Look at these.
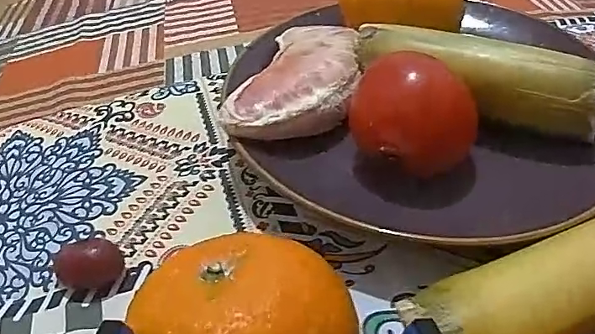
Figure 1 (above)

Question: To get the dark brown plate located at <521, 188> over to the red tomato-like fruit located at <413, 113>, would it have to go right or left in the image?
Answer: left

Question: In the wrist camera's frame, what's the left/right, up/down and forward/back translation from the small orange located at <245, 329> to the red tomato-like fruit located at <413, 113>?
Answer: right 5.5 centimeters, up 5.8 centimeters, forward 6.4 centimeters

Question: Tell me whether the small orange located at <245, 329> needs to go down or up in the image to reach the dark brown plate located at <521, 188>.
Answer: up

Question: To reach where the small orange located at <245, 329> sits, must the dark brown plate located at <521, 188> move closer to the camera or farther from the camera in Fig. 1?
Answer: closer

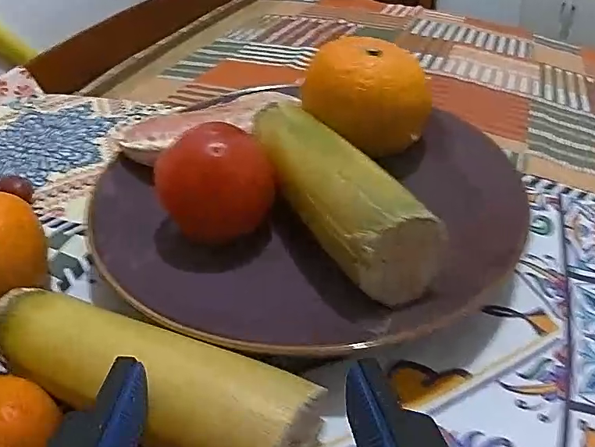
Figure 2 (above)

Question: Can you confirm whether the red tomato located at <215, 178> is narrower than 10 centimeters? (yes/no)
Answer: yes

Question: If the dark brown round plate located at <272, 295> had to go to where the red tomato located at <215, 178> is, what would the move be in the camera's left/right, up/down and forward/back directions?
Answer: left 2.0 centimeters, up 4.2 centimeters, forward 0.1 centimeters

